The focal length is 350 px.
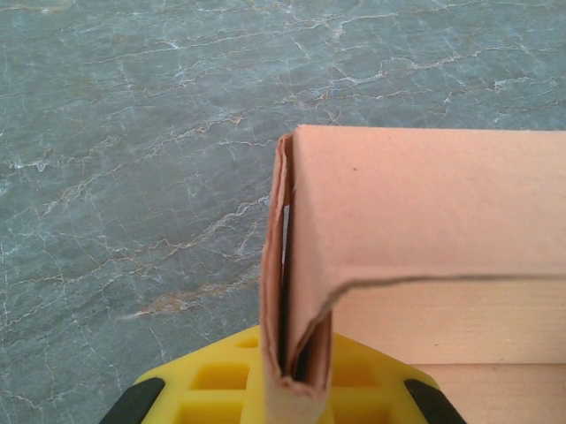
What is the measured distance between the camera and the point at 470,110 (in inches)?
10.30

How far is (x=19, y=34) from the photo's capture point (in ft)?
0.895

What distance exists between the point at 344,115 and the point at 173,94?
4.89 inches

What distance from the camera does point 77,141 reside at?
0.737ft

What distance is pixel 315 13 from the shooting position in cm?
31.2

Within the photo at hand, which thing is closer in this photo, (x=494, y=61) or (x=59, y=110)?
(x=59, y=110)

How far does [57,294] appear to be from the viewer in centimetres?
17.6

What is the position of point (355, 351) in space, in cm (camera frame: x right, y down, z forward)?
(1.6, 3.0, 7.4)

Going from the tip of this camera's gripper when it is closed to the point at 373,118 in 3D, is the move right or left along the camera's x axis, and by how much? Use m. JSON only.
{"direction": "right", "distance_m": 0.067}

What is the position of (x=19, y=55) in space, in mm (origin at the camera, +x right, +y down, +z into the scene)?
(-196, -120, 261)

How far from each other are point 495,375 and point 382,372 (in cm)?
9.9

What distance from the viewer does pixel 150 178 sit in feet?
0.702

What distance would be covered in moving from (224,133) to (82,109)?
10.0 centimetres

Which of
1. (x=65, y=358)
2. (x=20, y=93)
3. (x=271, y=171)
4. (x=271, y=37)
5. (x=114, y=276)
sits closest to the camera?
(x=65, y=358)

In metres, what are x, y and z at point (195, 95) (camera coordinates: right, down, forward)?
(-0.060, -0.085, 0.251)

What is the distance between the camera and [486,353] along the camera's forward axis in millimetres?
128

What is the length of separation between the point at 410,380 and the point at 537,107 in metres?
0.294

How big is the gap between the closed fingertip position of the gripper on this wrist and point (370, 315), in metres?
0.032

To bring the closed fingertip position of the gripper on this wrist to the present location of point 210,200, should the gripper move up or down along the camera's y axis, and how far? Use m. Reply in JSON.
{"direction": "up", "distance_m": 0.042}

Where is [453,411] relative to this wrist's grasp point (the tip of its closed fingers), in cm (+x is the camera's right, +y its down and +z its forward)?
(2.7, -0.3, -3.9)

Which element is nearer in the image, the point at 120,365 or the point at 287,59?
the point at 120,365

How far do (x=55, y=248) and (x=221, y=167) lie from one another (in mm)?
104

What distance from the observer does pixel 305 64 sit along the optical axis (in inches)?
10.85

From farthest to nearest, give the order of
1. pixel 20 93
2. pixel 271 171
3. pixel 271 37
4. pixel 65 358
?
pixel 271 37 → pixel 20 93 → pixel 271 171 → pixel 65 358

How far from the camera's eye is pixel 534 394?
0.431 feet

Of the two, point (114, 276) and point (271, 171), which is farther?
point (271, 171)

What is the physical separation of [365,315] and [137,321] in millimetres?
119
